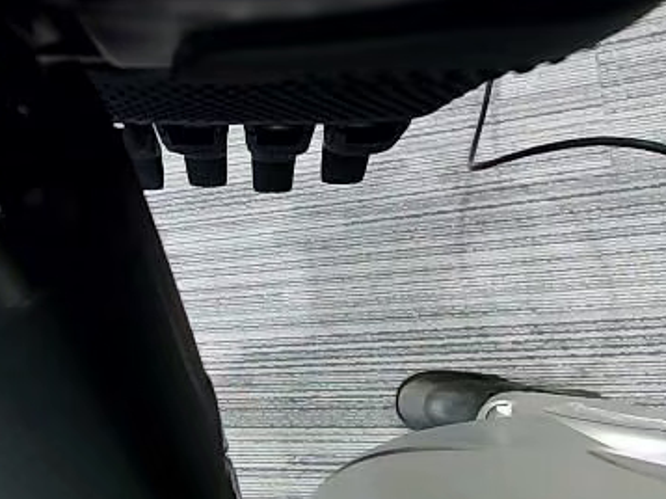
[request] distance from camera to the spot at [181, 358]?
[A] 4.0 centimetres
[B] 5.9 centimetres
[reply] [B] 5.9 centimetres
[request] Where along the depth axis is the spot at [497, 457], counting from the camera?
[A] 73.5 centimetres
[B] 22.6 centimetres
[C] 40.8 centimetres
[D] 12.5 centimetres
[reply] [D] 12.5 centimetres
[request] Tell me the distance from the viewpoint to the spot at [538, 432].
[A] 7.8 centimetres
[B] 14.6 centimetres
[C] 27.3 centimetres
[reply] [B] 14.6 centimetres
